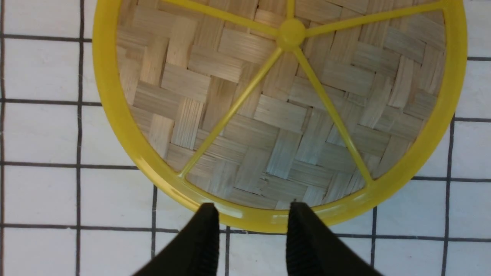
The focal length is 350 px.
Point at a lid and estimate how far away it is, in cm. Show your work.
Location: (283, 107)
Edge pixels: (107, 115), (451, 115)
Size in the image = 451 - 107 = 344 px
Physical size ≈ 20.4 cm
Distance = focal length · physical size / size in the image = 350 · 20.4 / 344 = 20.8 cm
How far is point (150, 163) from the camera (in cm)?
20.2
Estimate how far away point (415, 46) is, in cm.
20.0
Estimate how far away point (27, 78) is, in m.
0.216
